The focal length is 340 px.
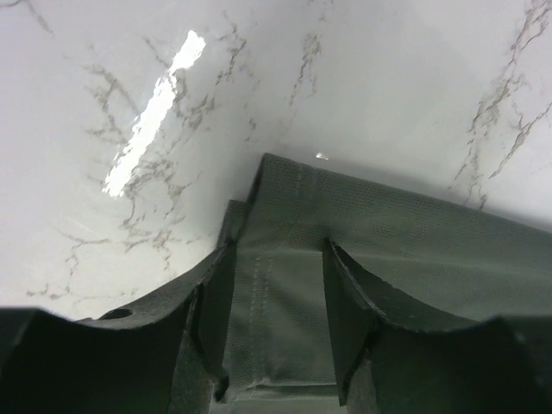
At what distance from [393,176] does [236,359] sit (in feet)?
0.442

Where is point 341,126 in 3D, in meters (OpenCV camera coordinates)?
(0.024, -0.033, 0.136)

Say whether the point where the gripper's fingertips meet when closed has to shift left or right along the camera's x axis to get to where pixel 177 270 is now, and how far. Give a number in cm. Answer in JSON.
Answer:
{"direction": "left", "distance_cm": 4.8}

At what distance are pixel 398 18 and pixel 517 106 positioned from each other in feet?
0.214

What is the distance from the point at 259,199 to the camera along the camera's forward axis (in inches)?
5.65

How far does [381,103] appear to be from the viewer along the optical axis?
0.435ft

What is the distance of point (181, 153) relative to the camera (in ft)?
0.441

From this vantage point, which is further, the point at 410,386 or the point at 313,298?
the point at 313,298

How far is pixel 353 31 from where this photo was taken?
0.119m

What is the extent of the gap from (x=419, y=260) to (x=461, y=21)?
0.110 m

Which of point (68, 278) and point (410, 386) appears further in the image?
point (68, 278)

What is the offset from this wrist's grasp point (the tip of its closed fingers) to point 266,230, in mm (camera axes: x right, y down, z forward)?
(-5, -9, 5)

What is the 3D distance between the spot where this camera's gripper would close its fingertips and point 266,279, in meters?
0.030

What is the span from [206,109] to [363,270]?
0.267 ft

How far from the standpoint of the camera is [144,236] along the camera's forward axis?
0.495 feet

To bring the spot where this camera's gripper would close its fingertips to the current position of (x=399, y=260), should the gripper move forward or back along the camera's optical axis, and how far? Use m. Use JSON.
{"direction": "forward", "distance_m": 0.025}

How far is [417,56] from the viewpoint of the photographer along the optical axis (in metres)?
0.126

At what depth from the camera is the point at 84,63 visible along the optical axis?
0.116m

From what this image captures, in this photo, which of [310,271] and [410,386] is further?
[310,271]

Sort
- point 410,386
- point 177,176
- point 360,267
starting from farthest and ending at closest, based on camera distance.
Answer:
point 177,176 > point 360,267 > point 410,386

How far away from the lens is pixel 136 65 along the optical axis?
11.8 cm

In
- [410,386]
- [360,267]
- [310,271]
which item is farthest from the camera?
[310,271]

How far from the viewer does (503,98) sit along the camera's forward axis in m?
0.137

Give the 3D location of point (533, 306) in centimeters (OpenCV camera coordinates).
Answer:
(15.6, 6.1, 20.7)

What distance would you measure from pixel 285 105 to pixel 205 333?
0.280ft

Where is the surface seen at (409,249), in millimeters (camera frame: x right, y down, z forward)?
(64, 21, 169)

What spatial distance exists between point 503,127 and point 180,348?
151mm
